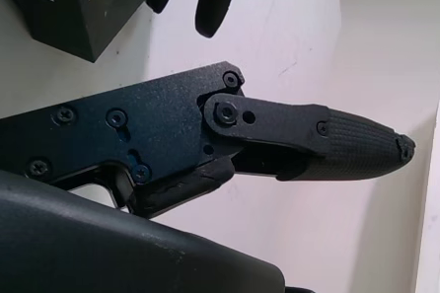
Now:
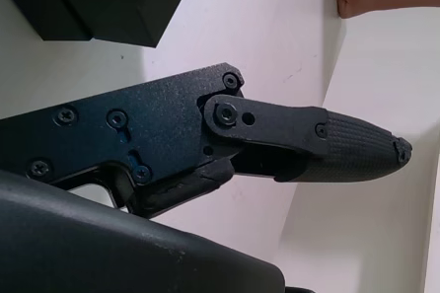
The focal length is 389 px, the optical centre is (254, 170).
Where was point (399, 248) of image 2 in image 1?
[391, 240]
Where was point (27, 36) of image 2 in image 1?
[22, 33]
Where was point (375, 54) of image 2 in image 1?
[371, 46]
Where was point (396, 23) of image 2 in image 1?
[392, 15]
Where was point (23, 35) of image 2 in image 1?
[18, 32]
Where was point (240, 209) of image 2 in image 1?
[235, 203]
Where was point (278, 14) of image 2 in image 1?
[275, 7]
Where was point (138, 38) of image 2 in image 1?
moved
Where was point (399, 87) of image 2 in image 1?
[394, 80]
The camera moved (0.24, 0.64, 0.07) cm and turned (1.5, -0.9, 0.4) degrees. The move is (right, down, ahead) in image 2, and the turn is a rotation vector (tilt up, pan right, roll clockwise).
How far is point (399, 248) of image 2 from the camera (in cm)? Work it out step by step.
In image 1: (391, 240)
Lens distortion: small
Corrected for the turn = (391, 240) rotated by (-1.5, 0.9, -0.4) degrees = (399, 250)
Parallax in y = 250 - 248 = 2 px, too small to triangulate
Depth ~ 97.8 cm
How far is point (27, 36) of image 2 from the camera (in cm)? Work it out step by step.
In image 1: (22, 33)
Lens distortion: small
Corrected for the turn = (22, 33) rotated by (-1.5, 0.9, -0.4) degrees = (31, 47)
Parallax in y = 47 - 36 = 11 px
Pixels from centre = 47 - 170 = -123 px
Depth = (focal length * move down - pixels from centre * move ahead) / parallax = (389 * 0.64 - (-123) * 0.07) / 11 = (248.96 - (-8.61)) / 11 = 257.57 / 11 = 23.4 cm
